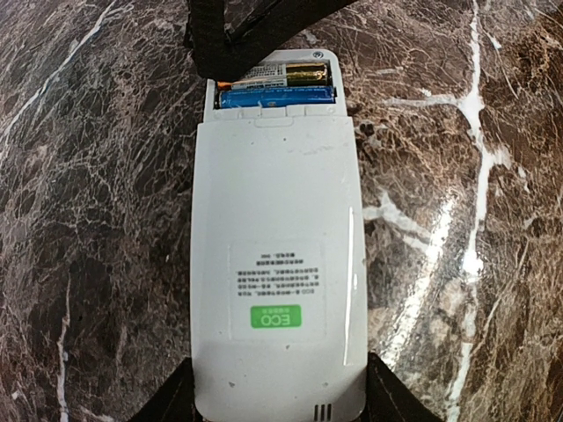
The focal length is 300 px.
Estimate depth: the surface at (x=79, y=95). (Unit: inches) 5.2 inches
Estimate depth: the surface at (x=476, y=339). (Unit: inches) 3.6 inches
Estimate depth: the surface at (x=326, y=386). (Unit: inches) 3.1 inches
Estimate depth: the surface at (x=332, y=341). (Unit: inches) 3.2 inches
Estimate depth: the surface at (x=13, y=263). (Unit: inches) 4.6 inches
